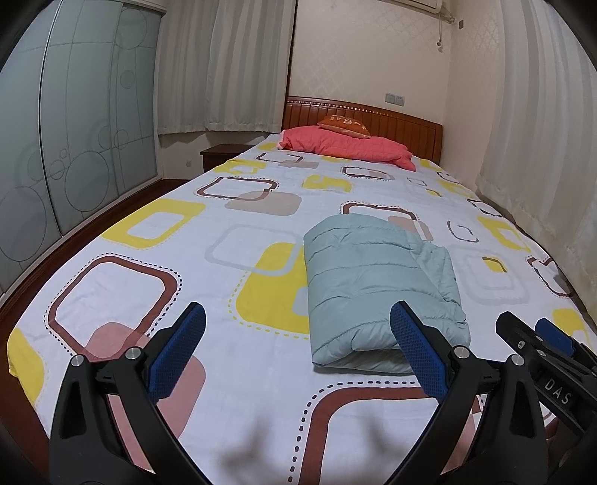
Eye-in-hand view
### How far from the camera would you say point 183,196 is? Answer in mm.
635 mm.

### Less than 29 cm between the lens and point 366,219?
No.

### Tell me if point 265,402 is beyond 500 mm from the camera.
No.

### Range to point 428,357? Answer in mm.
69 mm.

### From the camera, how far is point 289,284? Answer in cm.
36.7 cm.

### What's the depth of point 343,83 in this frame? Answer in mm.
1541 mm.

